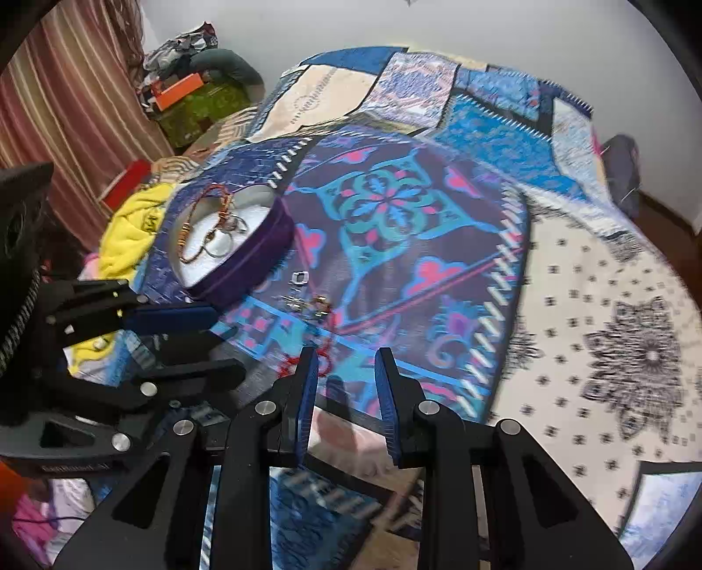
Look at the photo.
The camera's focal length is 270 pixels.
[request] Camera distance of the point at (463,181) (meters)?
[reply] 0.187 m
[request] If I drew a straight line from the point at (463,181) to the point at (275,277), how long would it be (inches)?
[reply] 6.4 in
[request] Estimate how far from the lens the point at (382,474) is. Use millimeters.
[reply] 112 mm
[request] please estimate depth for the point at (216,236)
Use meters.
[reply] 0.180 m
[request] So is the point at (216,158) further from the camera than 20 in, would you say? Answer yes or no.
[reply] no
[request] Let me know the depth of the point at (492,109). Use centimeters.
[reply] 38.0 cm
